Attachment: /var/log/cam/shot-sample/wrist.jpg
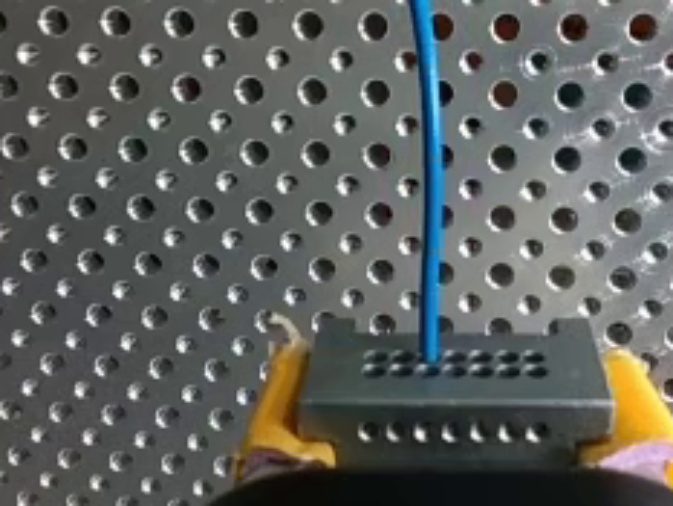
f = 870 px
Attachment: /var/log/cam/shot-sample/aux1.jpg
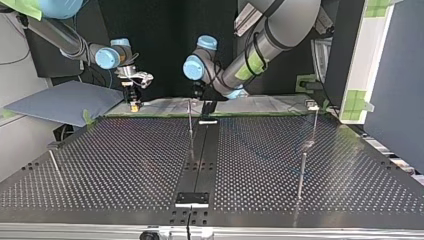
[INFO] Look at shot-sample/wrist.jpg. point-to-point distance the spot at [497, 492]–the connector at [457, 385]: 2.8 centimetres
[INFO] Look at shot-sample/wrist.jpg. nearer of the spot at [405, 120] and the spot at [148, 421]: The spot at [405, 120]
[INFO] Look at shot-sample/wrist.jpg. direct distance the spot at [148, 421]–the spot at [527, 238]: 15.6 centimetres
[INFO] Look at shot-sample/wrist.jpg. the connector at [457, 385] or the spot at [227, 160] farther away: The spot at [227, 160]
